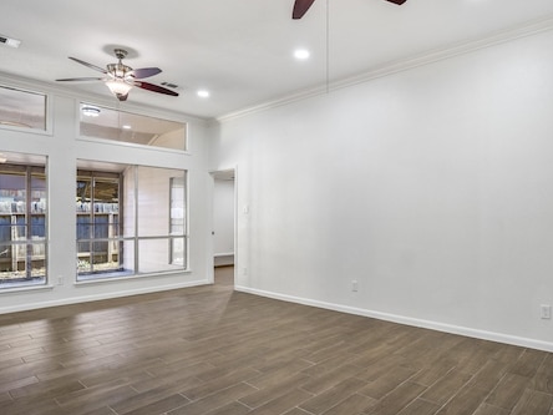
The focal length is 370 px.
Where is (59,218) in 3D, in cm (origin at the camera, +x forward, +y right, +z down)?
(592, -318, 17)

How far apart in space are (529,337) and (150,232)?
20.2 feet

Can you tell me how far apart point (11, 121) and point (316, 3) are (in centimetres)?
471

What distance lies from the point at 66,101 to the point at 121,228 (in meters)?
2.17

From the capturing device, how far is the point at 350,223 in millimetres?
5001

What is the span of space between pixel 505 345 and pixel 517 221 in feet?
4.08

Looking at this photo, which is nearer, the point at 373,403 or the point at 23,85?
the point at 373,403

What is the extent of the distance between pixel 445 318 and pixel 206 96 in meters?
4.75

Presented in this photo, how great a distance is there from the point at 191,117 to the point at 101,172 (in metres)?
1.88

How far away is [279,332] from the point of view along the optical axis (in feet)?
13.7

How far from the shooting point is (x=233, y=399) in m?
2.64

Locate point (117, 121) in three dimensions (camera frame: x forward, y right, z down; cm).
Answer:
(666, -264, -145)

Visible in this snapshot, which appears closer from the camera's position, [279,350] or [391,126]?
[279,350]

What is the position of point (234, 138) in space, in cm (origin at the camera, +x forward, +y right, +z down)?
(699, -73, -125)

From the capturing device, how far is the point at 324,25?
3746 mm

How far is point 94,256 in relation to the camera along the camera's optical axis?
645 cm

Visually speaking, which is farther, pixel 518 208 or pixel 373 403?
pixel 518 208

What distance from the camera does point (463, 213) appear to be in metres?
3.83

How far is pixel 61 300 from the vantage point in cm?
590

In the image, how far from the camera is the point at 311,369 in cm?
310

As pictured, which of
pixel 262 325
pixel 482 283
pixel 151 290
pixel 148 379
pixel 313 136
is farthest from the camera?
pixel 151 290

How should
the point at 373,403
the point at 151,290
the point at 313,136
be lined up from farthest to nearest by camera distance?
the point at 151,290 → the point at 313,136 → the point at 373,403

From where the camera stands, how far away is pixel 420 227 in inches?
166
